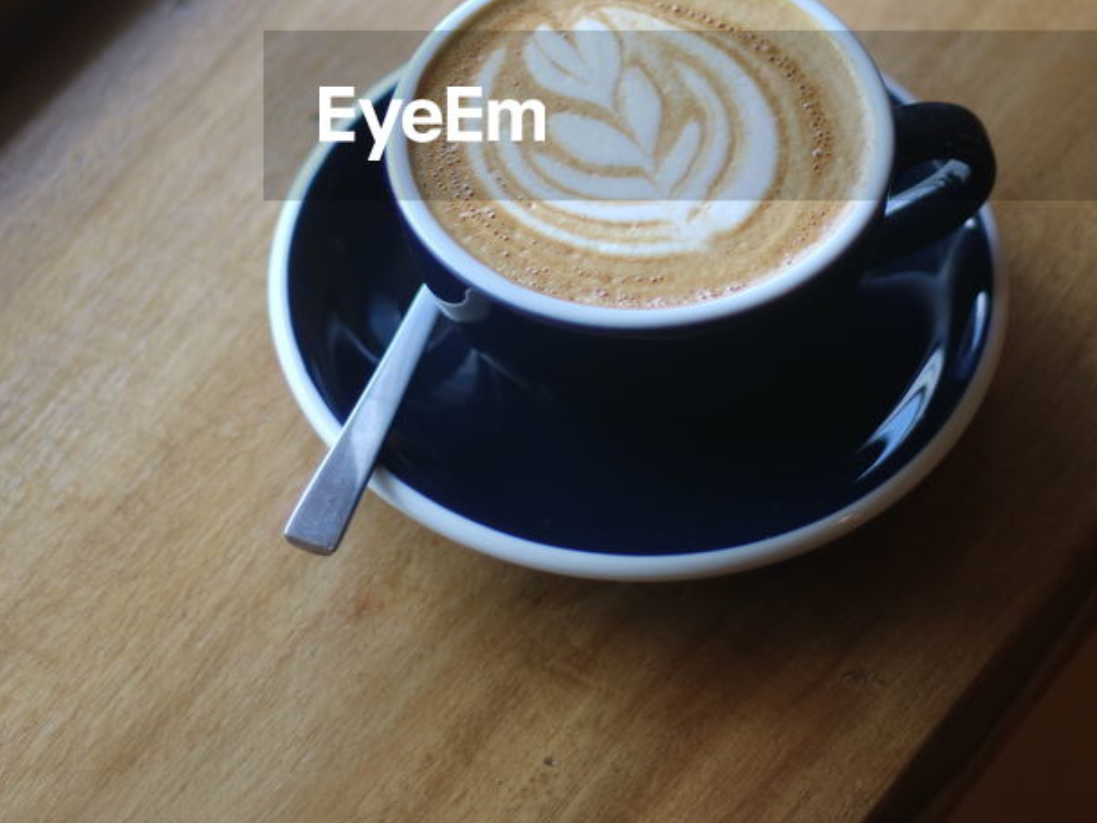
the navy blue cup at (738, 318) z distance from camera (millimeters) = 617
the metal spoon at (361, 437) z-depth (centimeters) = 63
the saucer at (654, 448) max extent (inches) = 5
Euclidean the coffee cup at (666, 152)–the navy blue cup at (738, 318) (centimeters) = 5
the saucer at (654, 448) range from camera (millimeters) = 648
